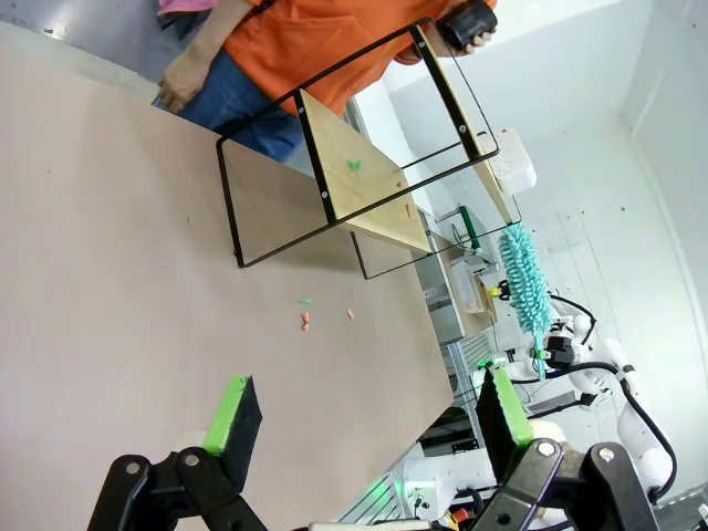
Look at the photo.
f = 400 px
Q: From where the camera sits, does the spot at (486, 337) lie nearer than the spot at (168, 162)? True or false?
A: false
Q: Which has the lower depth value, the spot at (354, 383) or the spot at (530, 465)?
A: the spot at (530, 465)
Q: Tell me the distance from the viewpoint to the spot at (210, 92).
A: roughly 63.3 centimetres
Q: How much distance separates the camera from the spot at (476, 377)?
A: roughly 201.2 centimetres
